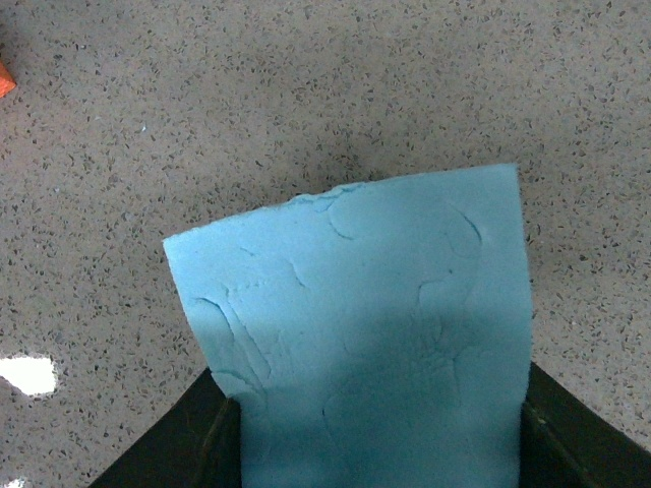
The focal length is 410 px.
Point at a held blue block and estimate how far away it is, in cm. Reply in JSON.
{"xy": [366, 325], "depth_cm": 7.0}
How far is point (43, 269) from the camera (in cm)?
19.7
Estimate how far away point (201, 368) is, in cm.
19.5
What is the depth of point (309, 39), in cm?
20.0
